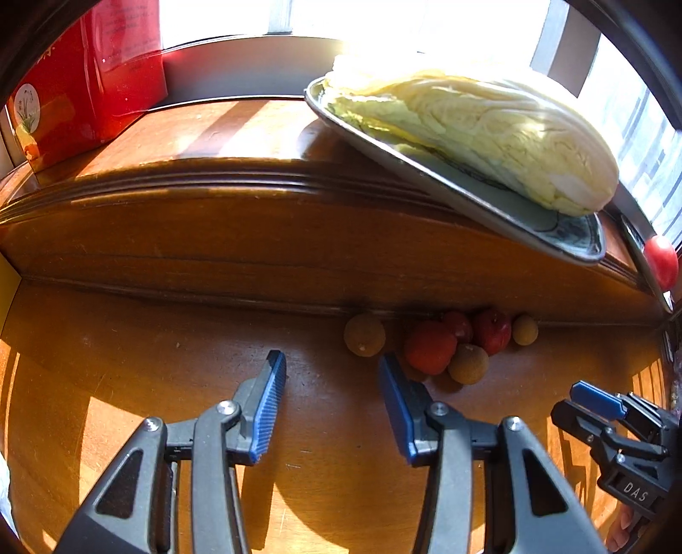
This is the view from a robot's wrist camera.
Q: The raised ledge at (255, 238) is the goal: which vertical direction on screen gets the cabbage at (468, 137) there?
A: Down
Q: Is the cabbage at (468, 137) sitting left or right of the raised ledge at (255, 238) in the photo?
A: Right
Q: From the viewpoint of the camera, is the lone yellowish fruit at (364, 334) to the right or left of the raised ledge at (255, 238)?
A: Right
Q: Taking the red fruit at (430, 347) as the starting point, is the raised ledge at (255, 238) up or down in the frame?
A: Up
Q: which way does the red fruit at (430, 347) need to move to get to the raised ledge at (255, 238)? left or right?
A: Left
Q: Would you say the lone yellowish fruit at (364, 334) is farther from the viewer than the cabbage at (468, 137), or closer to the viewer?
A: Farther
